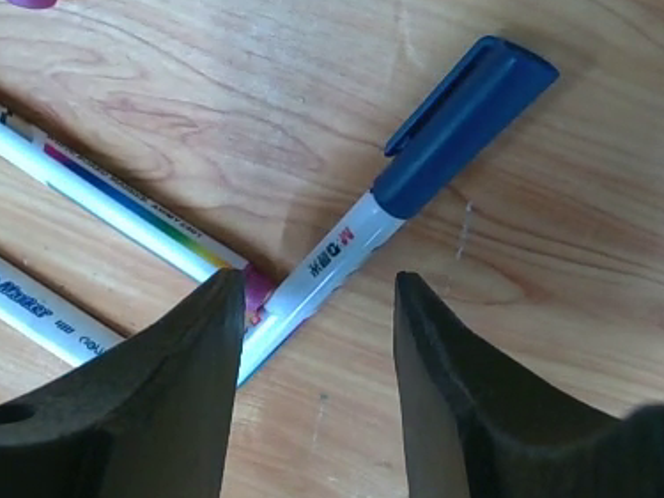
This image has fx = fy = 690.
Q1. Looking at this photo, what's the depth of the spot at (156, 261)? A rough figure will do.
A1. 18 cm

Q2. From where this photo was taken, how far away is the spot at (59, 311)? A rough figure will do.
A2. 19 cm

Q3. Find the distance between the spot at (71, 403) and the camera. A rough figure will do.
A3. 8 cm

